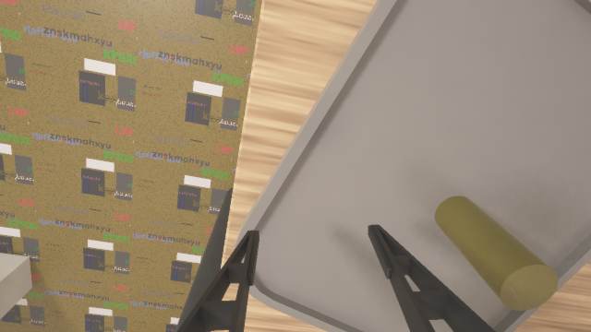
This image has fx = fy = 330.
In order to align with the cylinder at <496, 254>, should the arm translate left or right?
Right for the cylinder at <496, 254>.

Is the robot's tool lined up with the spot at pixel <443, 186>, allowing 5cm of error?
no

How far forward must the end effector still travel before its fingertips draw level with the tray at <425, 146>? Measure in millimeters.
Estimated 72mm.

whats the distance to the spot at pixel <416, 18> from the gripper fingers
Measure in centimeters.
Approximately 14.2cm.

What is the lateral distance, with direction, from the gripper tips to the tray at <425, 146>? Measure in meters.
For the tray at <425, 146>: 0.083m to the right.

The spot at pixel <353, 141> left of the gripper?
no

